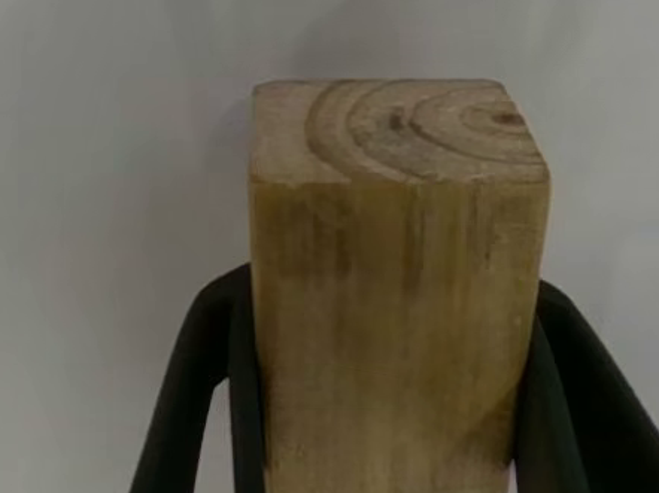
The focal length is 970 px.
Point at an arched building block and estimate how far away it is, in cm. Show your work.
Location: (394, 343)
Edge pixels: (257, 342), (530, 342)
Apparent size = 530 - 257 = 273 px
Physical size ≈ 2.9 cm
Depth = focal length * physical size / apparent size = 970 * 2.9 / 273 = 10.3 cm
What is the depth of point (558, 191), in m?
0.133
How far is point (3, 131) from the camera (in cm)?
12.6
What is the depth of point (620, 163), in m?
0.131
